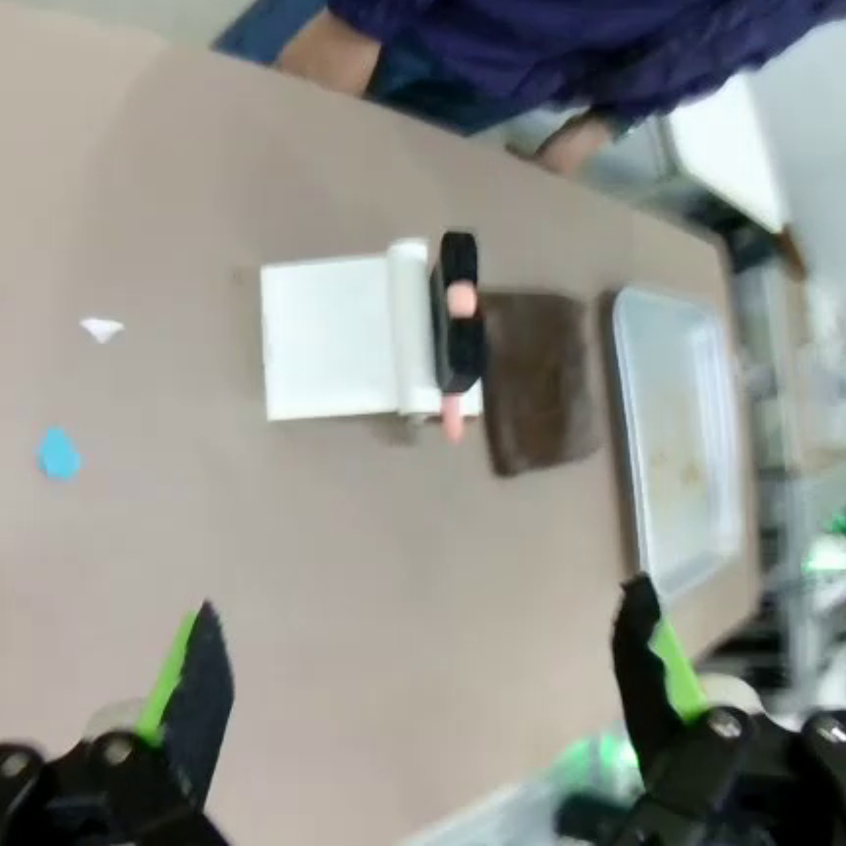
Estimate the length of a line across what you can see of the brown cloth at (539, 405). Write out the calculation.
True span ~ 16.2 cm
Edge pixels: (525, 290), (547, 468)
Span in the image = sqrt((547 - 525)**2 + (468 - 290)**2) = 179 px
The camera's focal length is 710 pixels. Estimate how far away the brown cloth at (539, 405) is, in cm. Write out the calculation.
Distance from the camera = focal length * true span / span in the image = 710 * 16.2 / 179 = 64.3 cm
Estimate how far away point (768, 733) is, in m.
0.083
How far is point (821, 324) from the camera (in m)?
2.037
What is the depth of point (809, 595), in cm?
162.4
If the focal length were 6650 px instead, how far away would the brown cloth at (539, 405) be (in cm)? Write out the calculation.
Distance from the camera = focal length * true span / span in the image = 6650 * 16.2 / 179 = 601.8 cm
